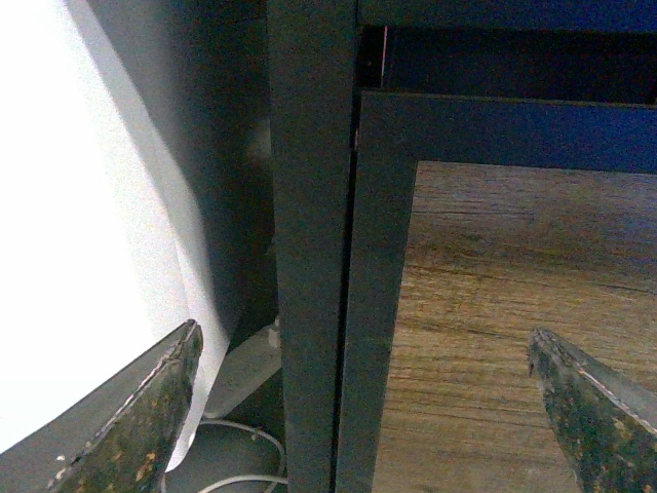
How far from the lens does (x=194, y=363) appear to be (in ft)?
0.315

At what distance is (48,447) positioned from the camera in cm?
6.1

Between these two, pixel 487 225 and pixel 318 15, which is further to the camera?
pixel 487 225

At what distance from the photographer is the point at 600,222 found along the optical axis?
0.625 feet

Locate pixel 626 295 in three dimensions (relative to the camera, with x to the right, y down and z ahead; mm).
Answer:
(152, 22, 206)

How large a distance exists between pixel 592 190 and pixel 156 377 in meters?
0.192

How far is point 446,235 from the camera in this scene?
20.1cm

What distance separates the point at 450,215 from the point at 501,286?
5.1 centimetres

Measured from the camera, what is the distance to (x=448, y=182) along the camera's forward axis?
0.187 metres

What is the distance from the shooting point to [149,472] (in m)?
0.078

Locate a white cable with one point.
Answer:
(239, 479)

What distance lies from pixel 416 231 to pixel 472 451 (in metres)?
0.196

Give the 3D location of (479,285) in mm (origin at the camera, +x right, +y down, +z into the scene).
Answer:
(79, 18, 214)

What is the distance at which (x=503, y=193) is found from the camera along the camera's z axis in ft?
0.616

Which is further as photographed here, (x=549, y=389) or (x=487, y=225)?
(x=487, y=225)

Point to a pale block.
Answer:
[244, 368]

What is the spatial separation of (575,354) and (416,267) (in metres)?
0.126

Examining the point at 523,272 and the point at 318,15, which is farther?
the point at 523,272

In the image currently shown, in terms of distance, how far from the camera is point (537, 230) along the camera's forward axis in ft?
0.642
